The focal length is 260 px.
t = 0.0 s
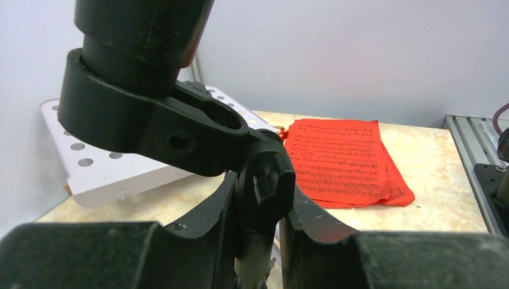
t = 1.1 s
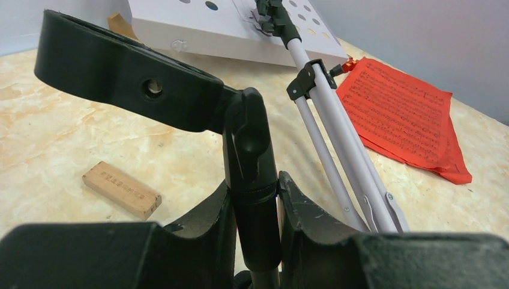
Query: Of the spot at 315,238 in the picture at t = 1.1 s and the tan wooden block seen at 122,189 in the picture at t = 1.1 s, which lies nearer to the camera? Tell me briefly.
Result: The spot at 315,238 in the picture at t = 1.1 s is in front.
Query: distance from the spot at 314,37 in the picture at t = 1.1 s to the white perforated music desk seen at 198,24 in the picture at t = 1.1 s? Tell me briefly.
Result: It's about 25.3 centimeters.
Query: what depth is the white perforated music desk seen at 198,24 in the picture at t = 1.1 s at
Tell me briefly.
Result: Around 33.7 centimeters.
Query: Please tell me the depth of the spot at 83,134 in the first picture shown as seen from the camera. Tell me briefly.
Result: Somewhere near 10.0 centimeters.
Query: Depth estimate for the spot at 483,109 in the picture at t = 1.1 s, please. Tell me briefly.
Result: I'd say 61.1 centimeters.
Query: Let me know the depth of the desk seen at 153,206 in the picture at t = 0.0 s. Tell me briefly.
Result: 46.6 centimeters, roughly.
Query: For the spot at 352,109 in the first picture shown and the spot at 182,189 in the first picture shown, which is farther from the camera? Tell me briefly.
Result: The spot at 352,109 in the first picture shown is more distant.
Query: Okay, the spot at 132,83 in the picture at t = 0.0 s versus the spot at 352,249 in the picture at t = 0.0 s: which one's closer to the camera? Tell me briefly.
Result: The spot at 352,249 in the picture at t = 0.0 s is the nearer one.
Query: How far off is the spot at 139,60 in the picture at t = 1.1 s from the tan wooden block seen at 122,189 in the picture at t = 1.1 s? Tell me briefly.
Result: They're about 20.1 centimeters apart.
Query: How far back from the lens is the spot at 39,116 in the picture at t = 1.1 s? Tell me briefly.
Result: The camera is 30.3 centimeters from the spot at 39,116 in the picture at t = 1.1 s.
